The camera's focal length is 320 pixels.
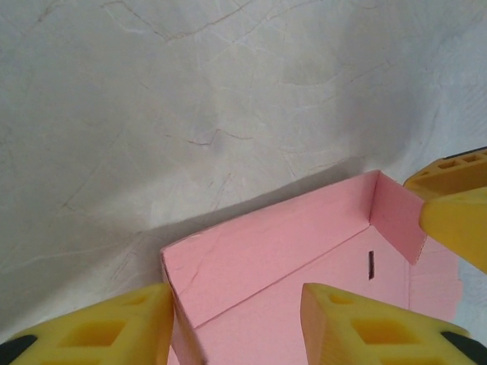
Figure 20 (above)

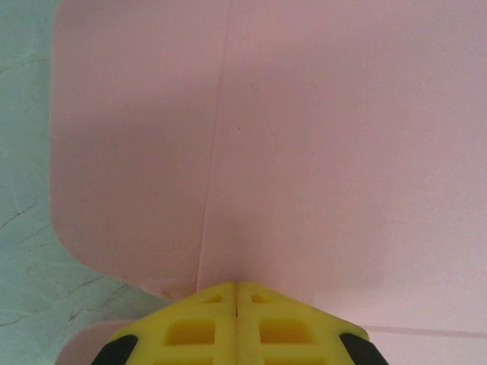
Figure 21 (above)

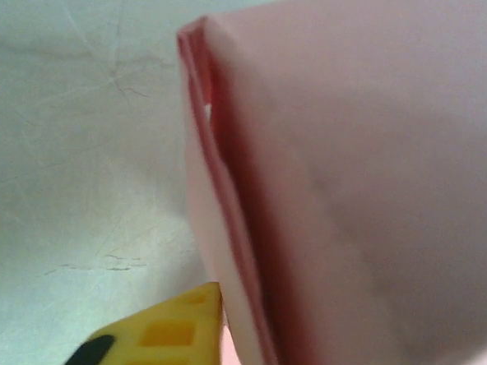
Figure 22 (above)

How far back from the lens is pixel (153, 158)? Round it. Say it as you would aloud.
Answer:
thirteen centimetres
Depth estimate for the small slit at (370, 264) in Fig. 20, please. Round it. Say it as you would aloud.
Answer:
twenty-one centimetres
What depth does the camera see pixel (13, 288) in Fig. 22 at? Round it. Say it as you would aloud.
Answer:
nine centimetres
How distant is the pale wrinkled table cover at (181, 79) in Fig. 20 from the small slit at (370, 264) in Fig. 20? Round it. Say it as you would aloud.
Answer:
seventeen centimetres
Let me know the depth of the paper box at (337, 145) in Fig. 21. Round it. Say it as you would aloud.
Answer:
nine centimetres
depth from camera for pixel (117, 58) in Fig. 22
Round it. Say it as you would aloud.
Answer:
eleven centimetres
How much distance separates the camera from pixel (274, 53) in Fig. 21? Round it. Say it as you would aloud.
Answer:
eight centimetres
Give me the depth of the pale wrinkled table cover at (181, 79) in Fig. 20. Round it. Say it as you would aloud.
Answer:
twelve centimetres
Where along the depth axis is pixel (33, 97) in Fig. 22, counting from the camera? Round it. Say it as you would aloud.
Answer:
nine centimetres
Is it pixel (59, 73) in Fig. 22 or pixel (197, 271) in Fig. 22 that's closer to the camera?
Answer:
pixel (59, 73) in Fig. 22
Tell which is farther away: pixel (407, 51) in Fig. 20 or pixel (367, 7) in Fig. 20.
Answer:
pixel (407, 51) in Fig. 20
